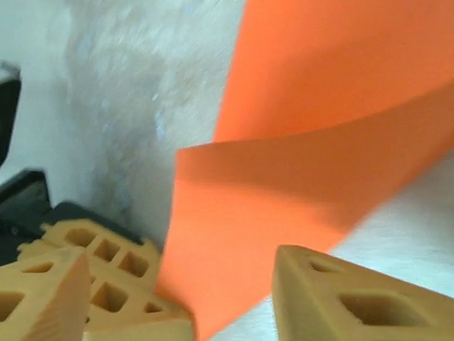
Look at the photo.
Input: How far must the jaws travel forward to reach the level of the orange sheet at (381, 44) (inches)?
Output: 1.3 in.
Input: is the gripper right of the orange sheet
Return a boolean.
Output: False
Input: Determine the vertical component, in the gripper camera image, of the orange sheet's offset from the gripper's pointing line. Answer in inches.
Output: 1.6 in up.
